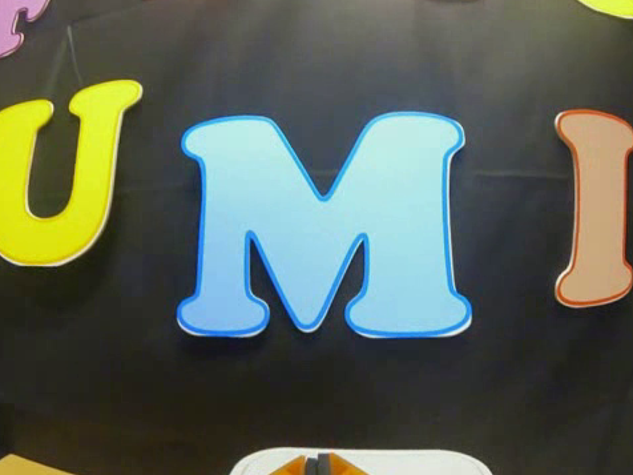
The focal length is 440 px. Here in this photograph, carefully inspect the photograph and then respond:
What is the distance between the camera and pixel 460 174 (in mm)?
497

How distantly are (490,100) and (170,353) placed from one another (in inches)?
21.82

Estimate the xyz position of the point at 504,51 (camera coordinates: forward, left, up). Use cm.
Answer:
(50.8, -25.1, 29.7)

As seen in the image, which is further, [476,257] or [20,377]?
[20,377]

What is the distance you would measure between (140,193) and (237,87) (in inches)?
7.83

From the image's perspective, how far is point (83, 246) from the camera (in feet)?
1.74

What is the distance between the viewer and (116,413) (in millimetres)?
557

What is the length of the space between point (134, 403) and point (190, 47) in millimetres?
583

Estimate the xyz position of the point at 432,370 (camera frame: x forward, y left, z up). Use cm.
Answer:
(50.0, -14.5, -18.0)

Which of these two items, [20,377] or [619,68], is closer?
[619,68]

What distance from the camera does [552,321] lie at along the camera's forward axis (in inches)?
19.84

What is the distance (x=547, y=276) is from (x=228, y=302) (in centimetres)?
39.6

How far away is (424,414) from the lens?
50.5 centimetres

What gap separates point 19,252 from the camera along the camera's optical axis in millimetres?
545

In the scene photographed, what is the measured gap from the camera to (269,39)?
53.7 cm

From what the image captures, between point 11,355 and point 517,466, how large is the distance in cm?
84.3

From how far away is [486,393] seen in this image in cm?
51.1

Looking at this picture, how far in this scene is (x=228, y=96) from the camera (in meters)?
0.53

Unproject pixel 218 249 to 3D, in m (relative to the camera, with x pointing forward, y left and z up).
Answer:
(0.500, 0.112, -0.013)

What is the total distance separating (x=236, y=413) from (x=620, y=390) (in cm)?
57.9
